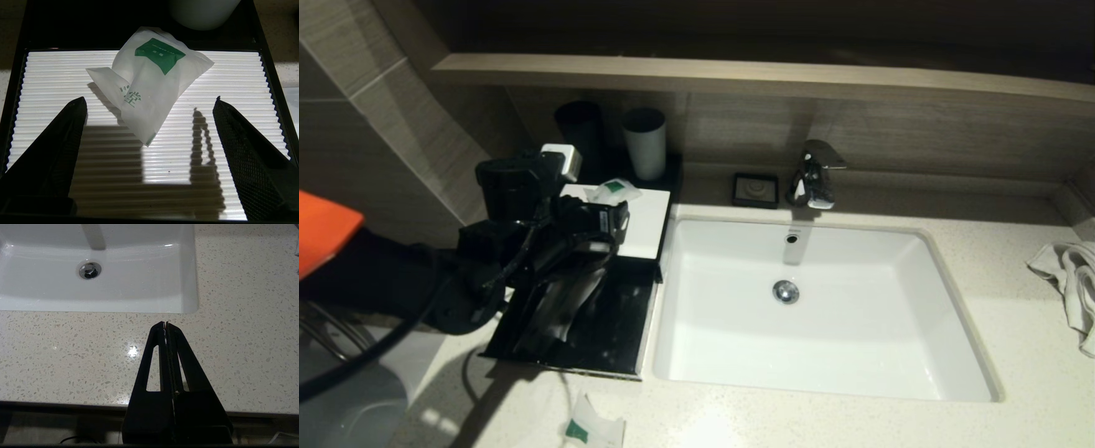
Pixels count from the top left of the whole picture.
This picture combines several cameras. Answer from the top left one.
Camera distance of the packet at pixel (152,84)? 130 mm.
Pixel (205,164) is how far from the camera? 147 mm.
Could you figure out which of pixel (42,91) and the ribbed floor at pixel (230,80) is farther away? The ribbed floor at pixel (230,80).
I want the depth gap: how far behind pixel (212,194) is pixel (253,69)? 44 mm.
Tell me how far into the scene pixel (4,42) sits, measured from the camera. 239 mm.
